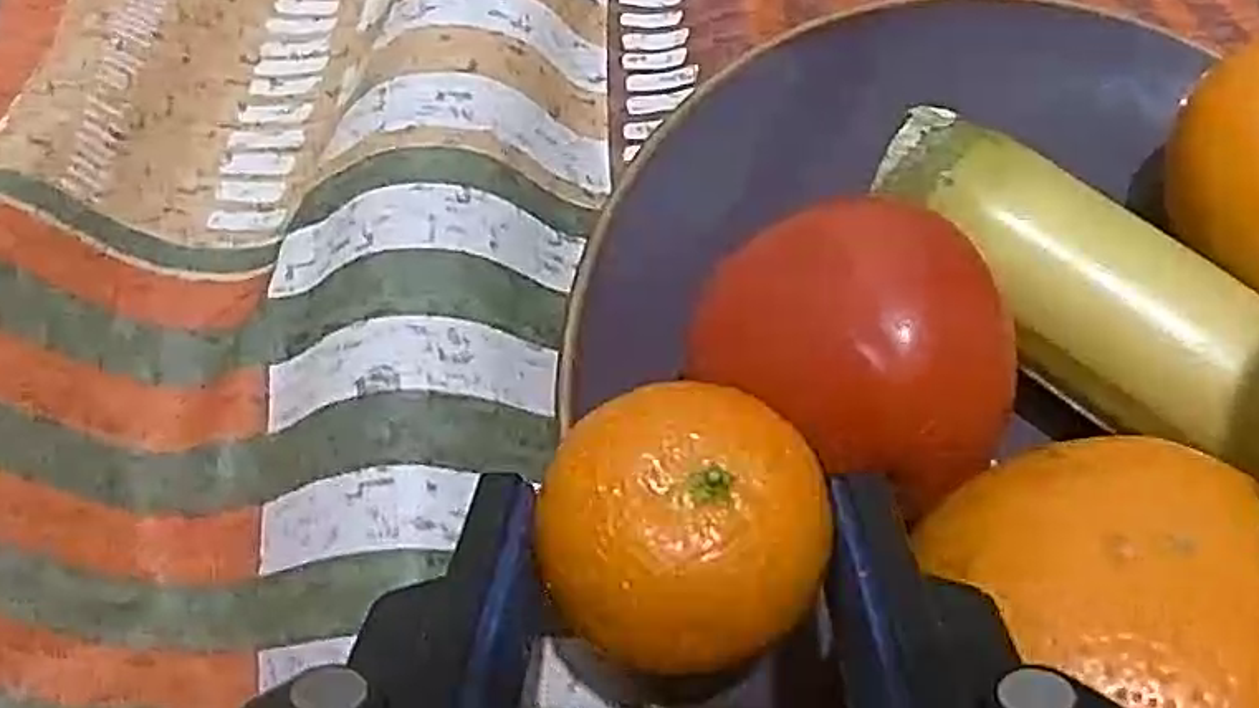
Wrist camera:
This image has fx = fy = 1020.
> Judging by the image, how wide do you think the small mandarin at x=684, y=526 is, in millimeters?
Around 32 mm, I'd say.
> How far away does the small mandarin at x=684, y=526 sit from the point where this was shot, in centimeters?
It's roughly 10 cm from the lens.
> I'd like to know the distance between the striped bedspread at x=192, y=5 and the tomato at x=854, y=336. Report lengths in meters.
Estimated: 0.16 m.
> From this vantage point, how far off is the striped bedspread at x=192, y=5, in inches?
About 8 in from the camera.
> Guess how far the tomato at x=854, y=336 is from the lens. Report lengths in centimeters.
The depth is 13 cm.
